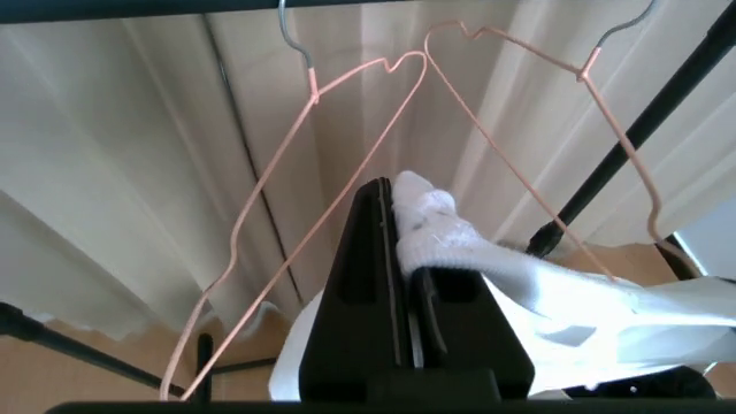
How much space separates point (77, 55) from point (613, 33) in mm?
770

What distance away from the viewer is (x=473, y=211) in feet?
3.46

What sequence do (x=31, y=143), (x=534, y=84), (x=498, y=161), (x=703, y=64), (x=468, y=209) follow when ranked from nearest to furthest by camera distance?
(x=703, y=64) < (x=31, y=143) < (x=534, y=84) < (x=498, y=161) < (x=468, y=209)

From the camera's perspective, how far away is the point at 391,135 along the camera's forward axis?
72.7cm

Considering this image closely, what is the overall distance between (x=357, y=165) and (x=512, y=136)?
351 millimetres

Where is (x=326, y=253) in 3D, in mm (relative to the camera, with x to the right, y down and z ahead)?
(-106, 128, 1053)

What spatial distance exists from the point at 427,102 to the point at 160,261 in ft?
2.35

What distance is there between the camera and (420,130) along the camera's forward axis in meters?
0.73

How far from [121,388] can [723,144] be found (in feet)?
6.06

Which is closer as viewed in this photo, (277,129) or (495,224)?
(277,129)

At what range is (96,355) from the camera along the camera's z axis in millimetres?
654

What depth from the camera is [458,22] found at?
1.709 feet

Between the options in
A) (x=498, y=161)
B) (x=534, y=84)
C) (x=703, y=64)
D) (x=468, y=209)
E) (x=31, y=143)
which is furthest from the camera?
(x=468, y=209)

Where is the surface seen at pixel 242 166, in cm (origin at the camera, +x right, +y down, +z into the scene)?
(-21.1, -7.2, 64.9)

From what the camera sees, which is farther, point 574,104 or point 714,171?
point 714,171

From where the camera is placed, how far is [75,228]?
0.71 metres

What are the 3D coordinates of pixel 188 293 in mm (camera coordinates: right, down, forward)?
(-504, 246, 1070)

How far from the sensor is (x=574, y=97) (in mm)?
695

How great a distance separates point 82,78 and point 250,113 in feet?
0.70

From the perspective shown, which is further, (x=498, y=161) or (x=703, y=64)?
(x=498, y=161)

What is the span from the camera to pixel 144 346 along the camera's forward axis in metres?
1.24

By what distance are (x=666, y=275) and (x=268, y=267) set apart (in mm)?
1514

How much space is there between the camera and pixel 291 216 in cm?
82.1
